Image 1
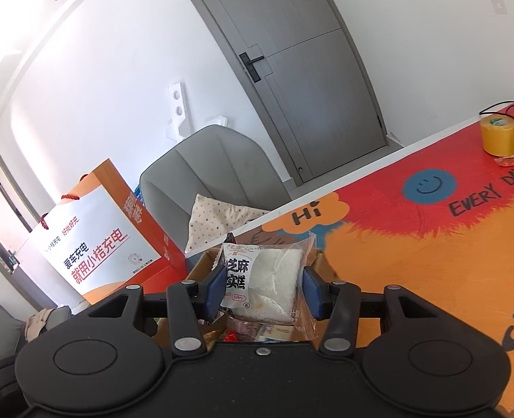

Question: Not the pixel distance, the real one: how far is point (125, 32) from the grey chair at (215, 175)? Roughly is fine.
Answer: 1.5 m

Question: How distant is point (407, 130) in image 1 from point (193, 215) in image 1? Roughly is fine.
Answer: 1.4 m

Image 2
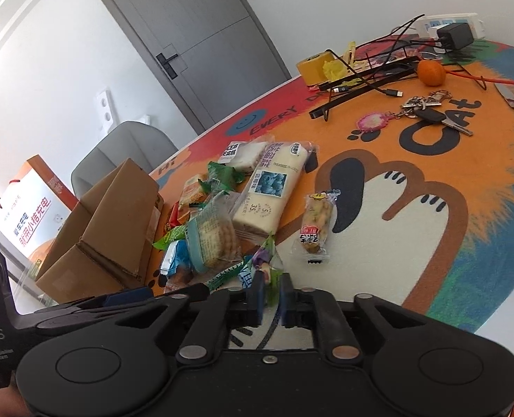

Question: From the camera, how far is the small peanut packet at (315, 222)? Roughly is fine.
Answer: 0.2 m

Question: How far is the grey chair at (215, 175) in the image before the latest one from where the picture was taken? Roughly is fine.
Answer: 0.9 m

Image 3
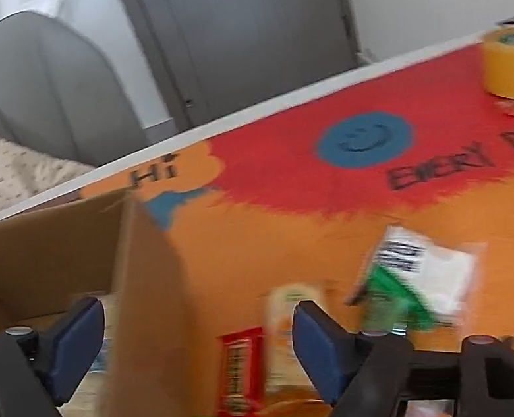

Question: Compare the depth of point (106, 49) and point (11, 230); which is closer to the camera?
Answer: point (11, 230)

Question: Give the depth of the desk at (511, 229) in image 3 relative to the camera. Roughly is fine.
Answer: 0.3 m

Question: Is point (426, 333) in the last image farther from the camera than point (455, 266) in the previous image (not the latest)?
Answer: yes

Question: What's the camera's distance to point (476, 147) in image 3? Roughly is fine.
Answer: 0.4 m

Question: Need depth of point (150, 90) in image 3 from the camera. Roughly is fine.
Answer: 1.9 m

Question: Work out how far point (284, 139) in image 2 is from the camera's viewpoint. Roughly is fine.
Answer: 0.4 m

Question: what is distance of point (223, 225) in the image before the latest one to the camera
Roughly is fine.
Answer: 0.2 m

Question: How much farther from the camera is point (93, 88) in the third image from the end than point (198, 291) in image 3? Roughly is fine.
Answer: 1.2 m

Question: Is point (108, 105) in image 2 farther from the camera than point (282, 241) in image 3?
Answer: yes

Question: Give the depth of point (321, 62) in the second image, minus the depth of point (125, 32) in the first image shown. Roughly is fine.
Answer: -0.9 m

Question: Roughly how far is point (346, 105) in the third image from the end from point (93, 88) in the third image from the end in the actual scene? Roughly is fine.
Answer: 2.0 m

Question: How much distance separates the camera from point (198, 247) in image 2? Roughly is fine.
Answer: 0.2 m

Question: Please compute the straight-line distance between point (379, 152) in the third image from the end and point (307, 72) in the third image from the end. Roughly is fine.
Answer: 0.8 m

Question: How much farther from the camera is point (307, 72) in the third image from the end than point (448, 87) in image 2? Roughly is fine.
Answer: 1.3 m

